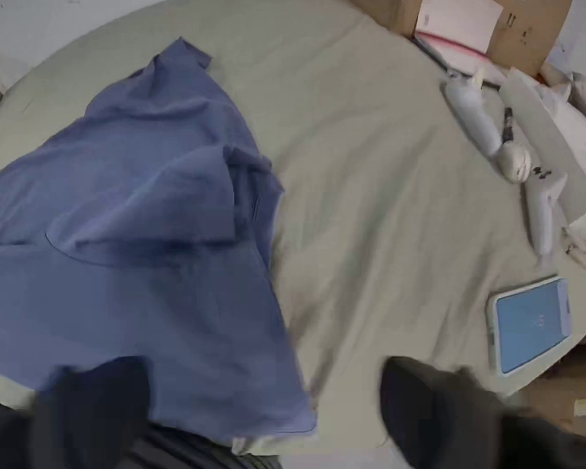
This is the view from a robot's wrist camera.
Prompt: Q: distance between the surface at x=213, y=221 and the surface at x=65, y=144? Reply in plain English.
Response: Roughly 27.2 cm in a straight line.

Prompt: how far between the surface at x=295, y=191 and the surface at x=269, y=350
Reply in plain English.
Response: Approximately 13.1 cm.

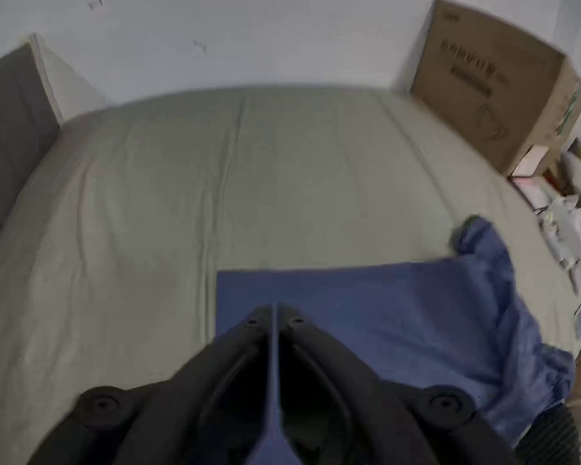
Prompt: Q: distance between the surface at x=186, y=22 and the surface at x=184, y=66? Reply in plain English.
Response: Roughly 15.6 cm in a straight line.

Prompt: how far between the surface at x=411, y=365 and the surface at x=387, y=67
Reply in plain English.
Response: Approximately 107.5 cm.

